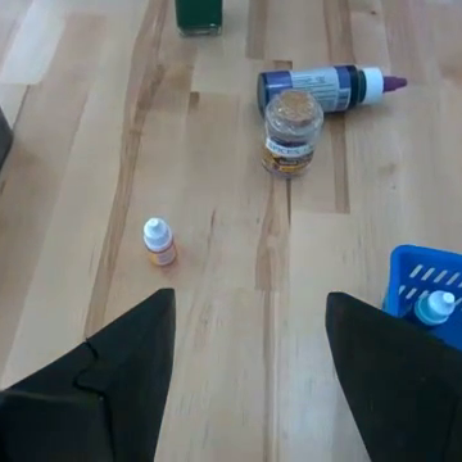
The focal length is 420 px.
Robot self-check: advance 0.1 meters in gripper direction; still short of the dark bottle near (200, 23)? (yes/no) Yes.
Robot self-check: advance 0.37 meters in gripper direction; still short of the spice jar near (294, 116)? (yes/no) No.
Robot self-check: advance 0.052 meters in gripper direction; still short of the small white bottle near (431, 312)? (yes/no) Yes.
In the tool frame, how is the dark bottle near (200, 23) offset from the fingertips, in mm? In the end effector's own frame, reaching the dark bottle near (200, 23) takes a move of 24 millimeters left, 108 millimeters up and 326 millimeters forward.
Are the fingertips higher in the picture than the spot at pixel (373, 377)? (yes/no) Yes.
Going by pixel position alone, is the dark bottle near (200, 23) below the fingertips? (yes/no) No.
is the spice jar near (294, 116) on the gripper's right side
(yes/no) Yes.
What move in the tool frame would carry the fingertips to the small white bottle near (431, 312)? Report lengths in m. You'd move 0.11 meters right, 0.06 meters down and 0.10 meters forward.
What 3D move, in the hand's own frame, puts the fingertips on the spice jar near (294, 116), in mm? In the end effector's own frame, reaching the spice jar near (294, 116) takes a move of 42 millimeters right, 36 millimeters up and 187 millimeters forward.
